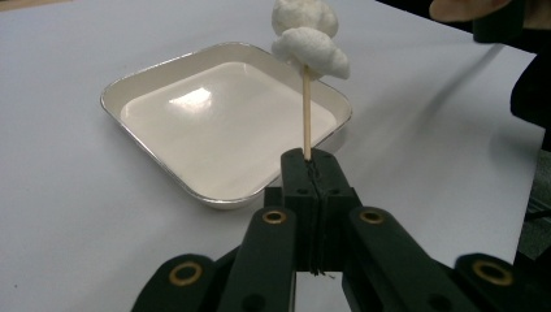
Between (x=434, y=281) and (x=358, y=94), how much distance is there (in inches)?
9.65

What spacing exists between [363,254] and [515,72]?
41.3 cm

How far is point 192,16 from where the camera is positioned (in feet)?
1.176

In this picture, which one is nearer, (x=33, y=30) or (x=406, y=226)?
(x=406, y=226)

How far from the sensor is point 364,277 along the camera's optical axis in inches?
2.54

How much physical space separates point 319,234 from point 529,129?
295 millimetres

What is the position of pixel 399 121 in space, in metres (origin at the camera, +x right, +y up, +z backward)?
(0.110, 0.031, -0.251)

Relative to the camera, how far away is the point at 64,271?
0.448 feet

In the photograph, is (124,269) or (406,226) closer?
(124,269)

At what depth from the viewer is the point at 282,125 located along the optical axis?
8.92 inches

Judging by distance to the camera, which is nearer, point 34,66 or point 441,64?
point 34,66

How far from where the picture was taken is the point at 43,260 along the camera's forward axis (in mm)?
139

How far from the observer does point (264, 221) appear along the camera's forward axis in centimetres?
6.9

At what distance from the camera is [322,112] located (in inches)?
9.59

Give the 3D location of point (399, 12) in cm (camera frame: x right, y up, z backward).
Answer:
(20.2, 23.5, -45.7)

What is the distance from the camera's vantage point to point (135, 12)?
1.138ft

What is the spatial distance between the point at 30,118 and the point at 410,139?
0.961 ft

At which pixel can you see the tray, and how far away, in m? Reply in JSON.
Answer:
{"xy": [203, 146], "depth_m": 0.202}
